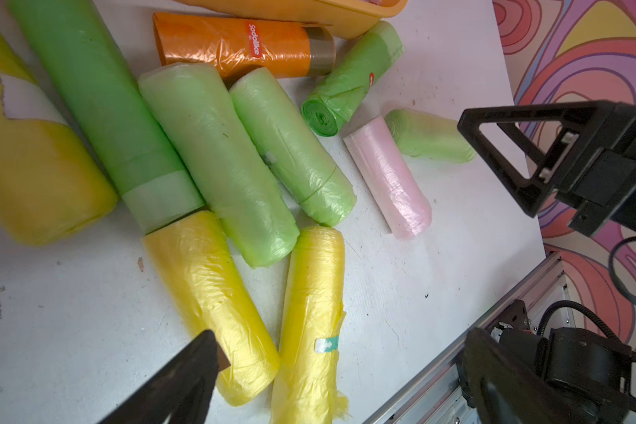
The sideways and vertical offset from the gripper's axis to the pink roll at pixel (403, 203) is 70 mm to the right and 42 mm down.
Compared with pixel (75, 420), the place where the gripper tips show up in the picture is higher.
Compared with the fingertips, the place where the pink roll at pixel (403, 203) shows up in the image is higher.
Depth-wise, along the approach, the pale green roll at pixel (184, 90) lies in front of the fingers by 119 mm.
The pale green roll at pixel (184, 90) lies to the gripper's left.
